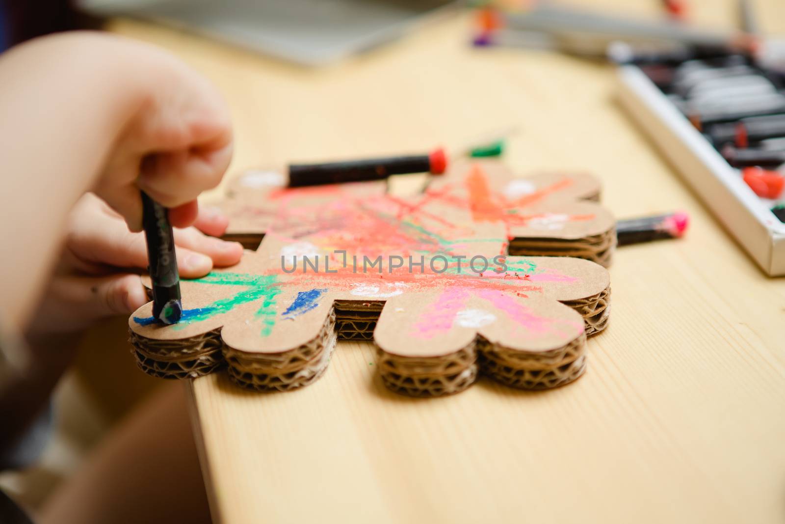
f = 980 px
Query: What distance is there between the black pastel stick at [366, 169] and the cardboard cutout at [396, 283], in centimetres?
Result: Roughly 9.1 centimetres.
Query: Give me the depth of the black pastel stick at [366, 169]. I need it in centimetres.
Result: The camera is 44.5 centimetres from the black pastel stick at [366, 169].
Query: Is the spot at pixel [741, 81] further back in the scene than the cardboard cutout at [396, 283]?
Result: yes
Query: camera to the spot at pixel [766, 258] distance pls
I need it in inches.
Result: It's 15.7 inches away.
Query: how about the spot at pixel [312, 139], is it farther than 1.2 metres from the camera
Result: no
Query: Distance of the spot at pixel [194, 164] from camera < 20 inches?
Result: yes
